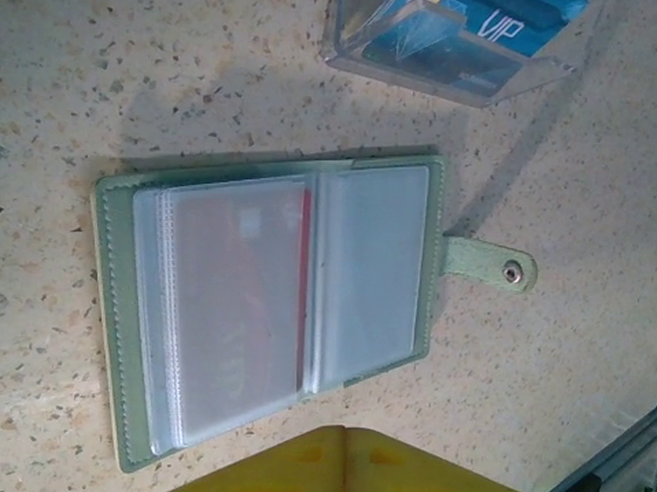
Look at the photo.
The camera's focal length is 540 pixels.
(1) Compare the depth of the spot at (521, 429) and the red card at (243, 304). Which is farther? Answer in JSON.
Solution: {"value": "spot at (521, 429)"}
